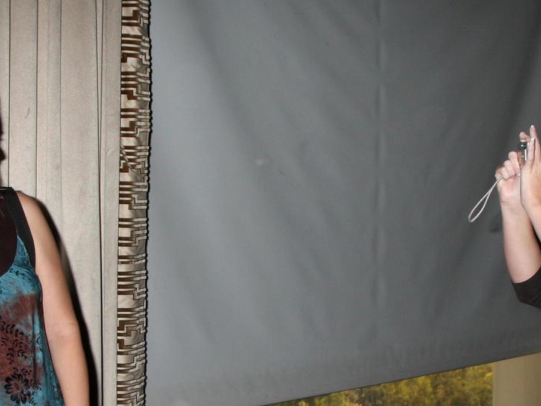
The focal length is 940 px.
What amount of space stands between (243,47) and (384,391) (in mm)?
1700

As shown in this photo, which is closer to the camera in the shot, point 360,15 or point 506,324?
point 360,15

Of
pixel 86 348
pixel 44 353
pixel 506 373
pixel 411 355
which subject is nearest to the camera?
pixel 44 353

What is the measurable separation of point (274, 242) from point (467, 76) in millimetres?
1267

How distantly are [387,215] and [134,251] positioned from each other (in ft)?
4.26

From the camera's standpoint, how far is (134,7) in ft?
8.35

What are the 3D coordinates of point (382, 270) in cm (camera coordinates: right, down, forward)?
(42, 25, 353)

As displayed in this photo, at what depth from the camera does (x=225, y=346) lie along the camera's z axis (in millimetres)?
2938

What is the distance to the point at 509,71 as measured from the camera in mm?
4051

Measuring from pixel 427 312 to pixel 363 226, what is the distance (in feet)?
1.69

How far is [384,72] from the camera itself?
3533 millimetres

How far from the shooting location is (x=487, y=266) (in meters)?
3.97

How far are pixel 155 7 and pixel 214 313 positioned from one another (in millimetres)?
935

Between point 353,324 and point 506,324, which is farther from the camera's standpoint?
point 506,324

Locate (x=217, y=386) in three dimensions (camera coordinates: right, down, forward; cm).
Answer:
(-17, 57, 291)

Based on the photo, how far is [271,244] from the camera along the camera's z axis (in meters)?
3.10

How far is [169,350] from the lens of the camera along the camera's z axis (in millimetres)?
2790

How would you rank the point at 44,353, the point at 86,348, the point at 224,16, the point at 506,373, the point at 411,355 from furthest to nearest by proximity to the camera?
the point at 506,373 > the point at 411,355 > the point at 224,16 > the point at 86,348 > the point at 44,353

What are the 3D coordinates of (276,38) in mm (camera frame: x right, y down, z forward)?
(19, -537, 3113)

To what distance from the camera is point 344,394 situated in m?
3.76

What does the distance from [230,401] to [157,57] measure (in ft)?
3.57

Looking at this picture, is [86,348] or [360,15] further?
[360,15]

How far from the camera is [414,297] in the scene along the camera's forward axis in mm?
3666
